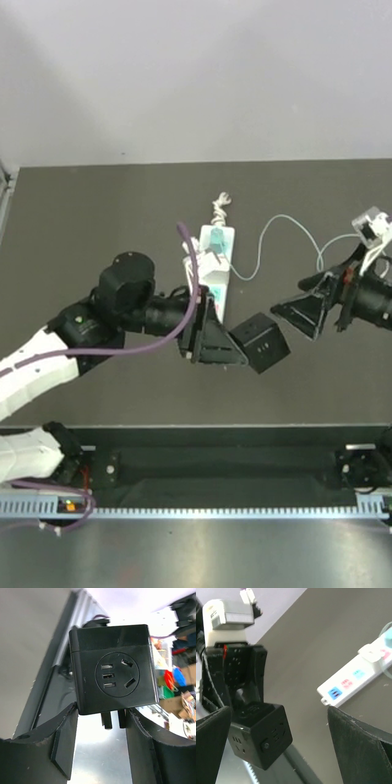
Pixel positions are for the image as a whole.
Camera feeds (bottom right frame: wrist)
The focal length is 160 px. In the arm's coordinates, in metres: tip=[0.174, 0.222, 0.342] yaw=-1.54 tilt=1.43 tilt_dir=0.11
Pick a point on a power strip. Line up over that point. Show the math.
Power strip: at (357, 676)
Where the gripper would land: (343, 755)
Error right in the image ≈ 0.080 m
Error up in the image ≈ 0.196 m
Image right, in the arm's axes = (cos(yaw), sin(yaw)) = (cos(-1.54), sin(-1.54)) = (0.031, -1.000)
Image up, in the arm's axes = (-sin(yaw), cos(yaw)) = (1.000, 0.031)
Move = error right × image right + error up × image up = 0.080 × (0.031, -1.000) + 0.196 × (1.000, 0.031) = (0.198, -0.074) m
Goal = tip + move = (0.174, 0.222) + (0.198, -0.074) = (0.372, 0.148) m
Length of the move = √(0.198² + (-0.074)²) = 0.211 m
Lined up before the move (within 0.02 m)? 0.211 ≥ 0.02, so no
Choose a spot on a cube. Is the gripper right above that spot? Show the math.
Cube: at (261, 737)
Where the gripper would land: (343, 755)
Error right in the image ≈ -0.038 m
Error up in the image ≈ -0.017 m (as if seen from straight overhead; perspective puts the point's pixel above the landing spot)
Image right, in the arm's axes = (cos(yaw), sin(yaw)) = (cos(-1.54), sin(-1.54)) = (0.031, -1.000)
Image up, in the arm's axes = (-sin(yaw), cos(yaw)) = (1.000, 0.031)
Move = error right × image right + error up × image up = -0.038 × (0.031, -1.000) + (-0.017) × (1.000, 0.031) = (-0.018, 0.037) m
Goal = tip + move = (0.174, 0.222) + (-0.018, 0.037) = (0.156, 0.259) m
Length of the move = √((-0.018)² + 0.037²) = 0.041 m
Lined up (within 0.02 m)? 0.041 ≥ 0.02, so no
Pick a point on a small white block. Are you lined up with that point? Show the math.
Small white block: at (370, 653)
Where the gripper would land: (343, 755)
Error right in the image ≈ 0.122 m
Error up in the image ≈ 0.212 m
Image right, in the arm's axes = (cos(yaw), sin(yaw)) = (cos(-1.54), sin(-1.54)) = (0.031, -1.000)
Image up, in the arm's axes = (-sin(yaw), cos(yaw)) = (1.000, 0.031)
Move = error right × image right + error up × image up = 0.122 × (0.031, -1.000) + 0.212 × (1.000, 0.031) = (0.216, -0.115) m
Goal = tip + move = (0.174, 0.222) + (0.216, -0.115) = (0.390, 0.107) m
Length of the move = √(0.216² + (-0.115)²) = 0.245 m
Lined up (within 0.02 m)? 0.245 ≥ 0.02, so no
